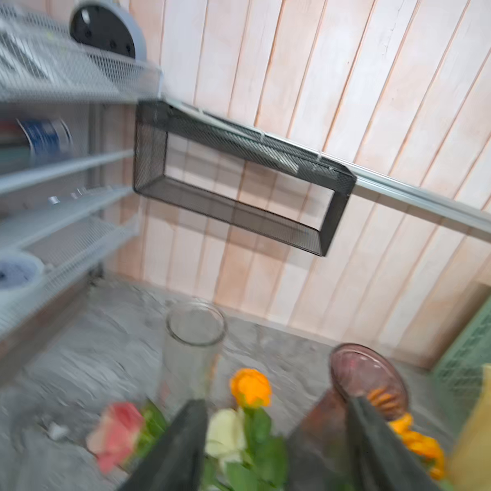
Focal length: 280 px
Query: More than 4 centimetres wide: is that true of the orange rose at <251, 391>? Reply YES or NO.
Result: YES
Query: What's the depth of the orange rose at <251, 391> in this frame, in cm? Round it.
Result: 44 centimetres
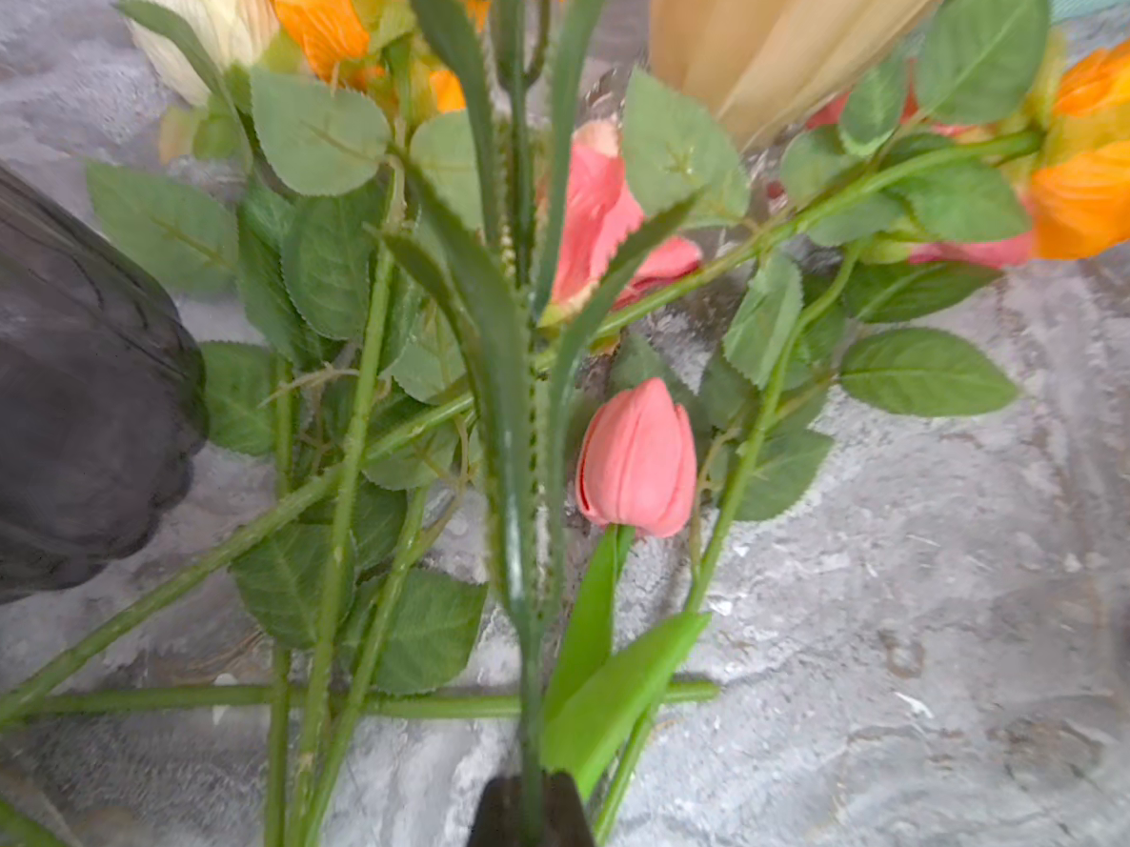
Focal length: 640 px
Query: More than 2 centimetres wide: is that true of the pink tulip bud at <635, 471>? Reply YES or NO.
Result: YES
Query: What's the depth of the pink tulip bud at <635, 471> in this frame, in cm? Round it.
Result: 18 centimetres
